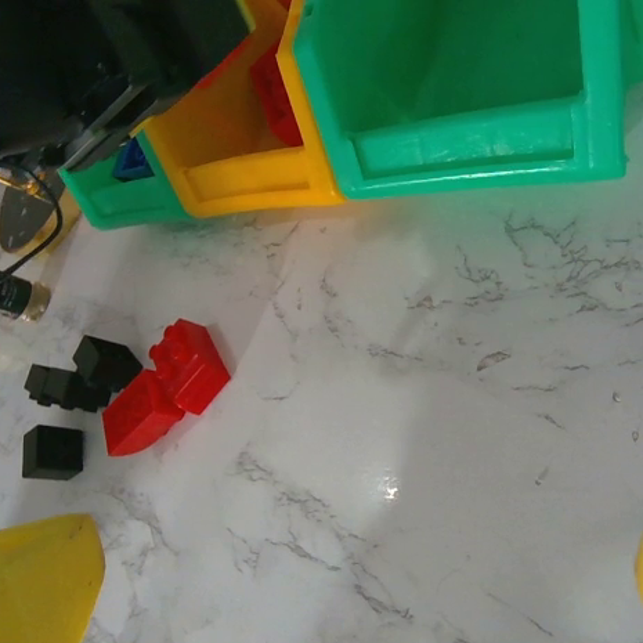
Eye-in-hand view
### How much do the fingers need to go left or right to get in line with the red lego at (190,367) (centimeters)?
Something like 10.2 cm to the left.

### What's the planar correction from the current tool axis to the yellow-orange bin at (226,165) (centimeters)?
It's 7.7 cm to the left and 3.5 cm up in the gripper's frame.

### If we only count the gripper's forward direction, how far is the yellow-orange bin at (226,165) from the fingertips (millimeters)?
Looks like 226 mm.

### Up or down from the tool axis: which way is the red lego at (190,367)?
In the tool frame, pointing straight at the red lego at (190,367) requires the gripper to move down.

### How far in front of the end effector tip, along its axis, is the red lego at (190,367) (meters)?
Roughly 0.199 m ahead of the tips.

